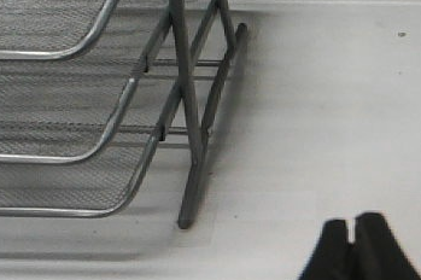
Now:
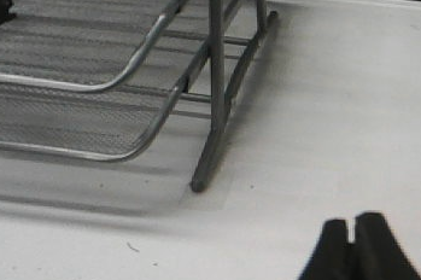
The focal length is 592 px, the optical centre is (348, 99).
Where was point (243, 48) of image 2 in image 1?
[215, 70]
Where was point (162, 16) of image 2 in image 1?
[131, 79]
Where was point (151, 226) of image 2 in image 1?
[146, 268]
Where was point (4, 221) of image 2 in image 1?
[7, 278]
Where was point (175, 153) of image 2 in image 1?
[160, 190]
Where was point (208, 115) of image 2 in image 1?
[187, 146]
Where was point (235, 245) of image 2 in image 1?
[226, 279]
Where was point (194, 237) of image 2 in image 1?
[187, 275]
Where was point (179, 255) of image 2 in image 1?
out of view
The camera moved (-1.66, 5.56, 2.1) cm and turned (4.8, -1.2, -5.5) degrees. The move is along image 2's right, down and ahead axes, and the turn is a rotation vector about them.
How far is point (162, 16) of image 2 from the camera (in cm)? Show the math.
In image 1: (131, 79)
Lens distortion: small
Without the rotation = (131, 79) rotated by (-4.8, 1.2, 5.5) degrees = (146, 109)
Parallax in y = 109 - 16 = 93 px
Pixels from centre = 109 - 99 = 10 px
Depth = (focal length · move down - pixels from centre · move ahead) / parallax = (592 · 5.56 - 10 · 2.1) / 93 = (3291.52 - 21) / 93 = 3270.52 / 93 = 35.2 cm
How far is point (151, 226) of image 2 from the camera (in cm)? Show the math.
In image 1: (146, 268)
Lens distortion: small
Without the rotation = (146, 268) rotated by (-4.8, 1.2, 5.5) degrees = (137, 301)
Parallax in y = 301 - 226 = 75 px
Pixels from centre = 301 - 99 = 202 px
Depth = (focal length · move down - pixels from centre · move ahead) / parallax = (592 · 5.56 - 202 · 2.1) / 75 = (3291.52 - 424.2) / 75 = 2867.32 / 75 = 38.2 cm
